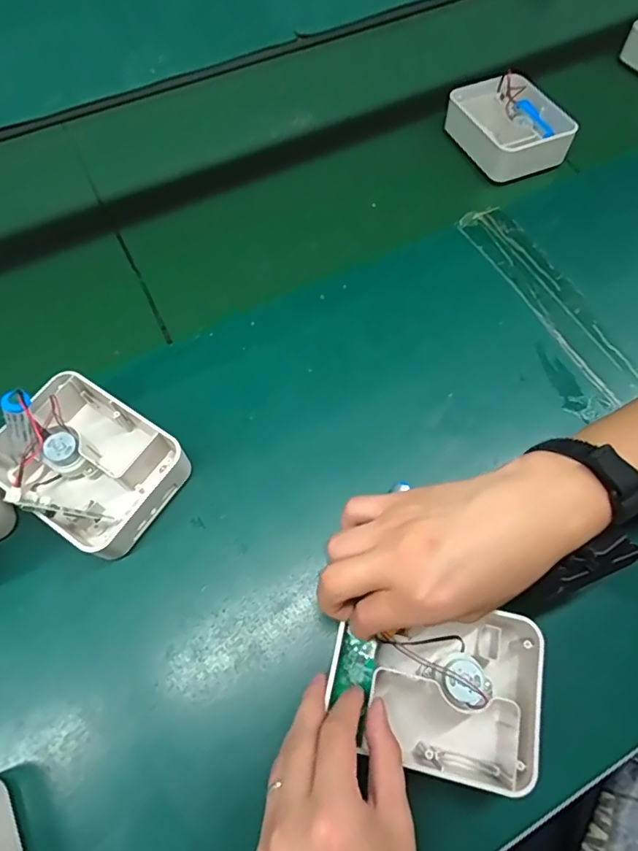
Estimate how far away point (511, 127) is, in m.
0.553
